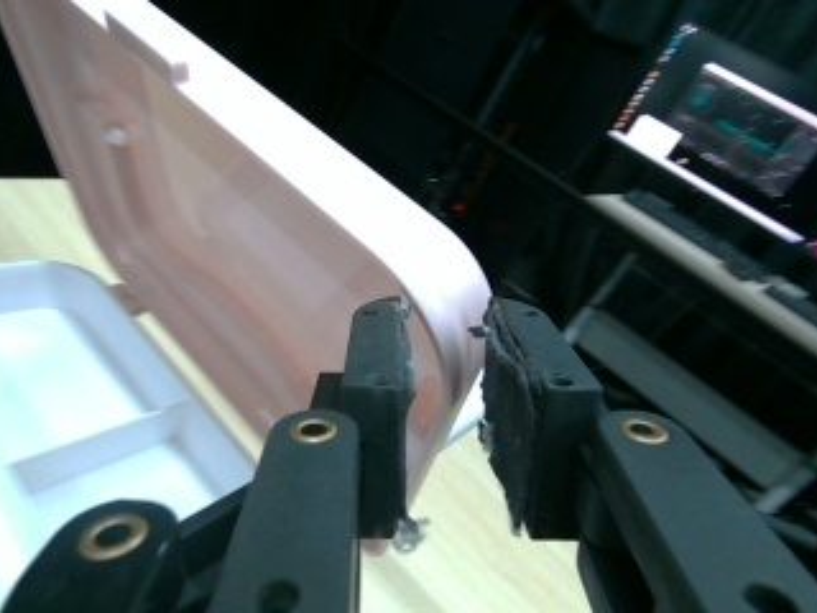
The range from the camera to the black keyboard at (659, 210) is 174 cm.
